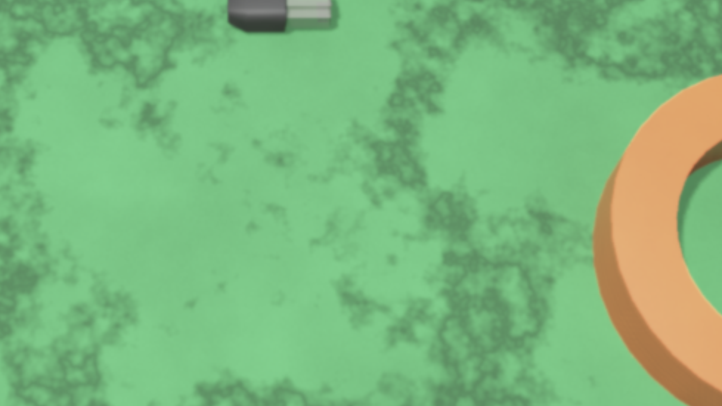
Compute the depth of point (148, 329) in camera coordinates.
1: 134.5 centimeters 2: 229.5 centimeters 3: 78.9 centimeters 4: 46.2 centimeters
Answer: 4
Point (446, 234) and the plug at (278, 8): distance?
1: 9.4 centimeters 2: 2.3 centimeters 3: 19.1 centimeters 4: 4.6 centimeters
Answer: 1
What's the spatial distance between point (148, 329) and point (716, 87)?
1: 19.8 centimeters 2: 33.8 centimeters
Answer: 1
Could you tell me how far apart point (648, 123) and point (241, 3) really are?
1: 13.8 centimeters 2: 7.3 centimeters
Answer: 1
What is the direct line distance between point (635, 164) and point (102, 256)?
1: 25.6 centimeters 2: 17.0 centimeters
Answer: 2
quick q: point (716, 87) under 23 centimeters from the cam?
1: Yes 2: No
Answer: 2
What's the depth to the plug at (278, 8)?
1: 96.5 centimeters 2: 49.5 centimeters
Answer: 2
